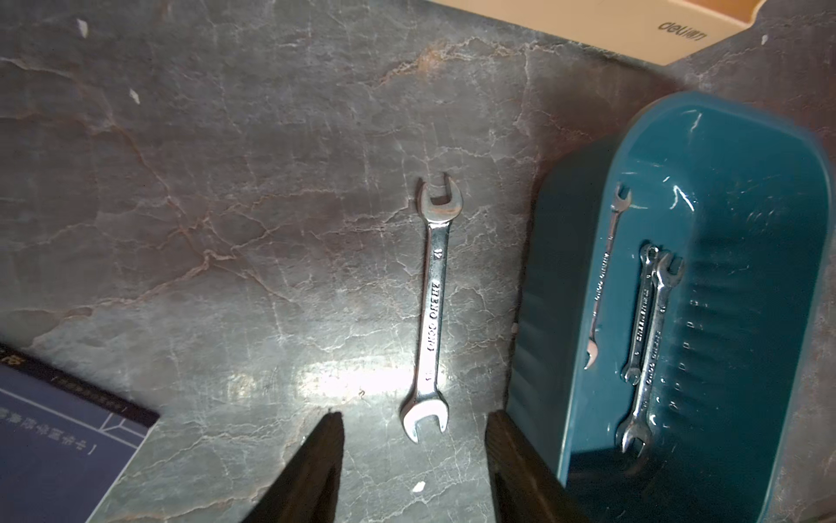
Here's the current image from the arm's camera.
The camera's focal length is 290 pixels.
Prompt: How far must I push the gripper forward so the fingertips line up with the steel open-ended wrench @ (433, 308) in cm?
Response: ~8.3 centimetres

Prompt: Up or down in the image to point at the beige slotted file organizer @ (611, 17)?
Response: Up

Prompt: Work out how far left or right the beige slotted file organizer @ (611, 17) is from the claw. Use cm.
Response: 10.5 centimetres to the right

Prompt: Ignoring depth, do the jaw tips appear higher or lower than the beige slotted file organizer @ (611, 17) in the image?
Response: Lower

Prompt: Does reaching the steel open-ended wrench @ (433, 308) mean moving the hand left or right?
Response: Right

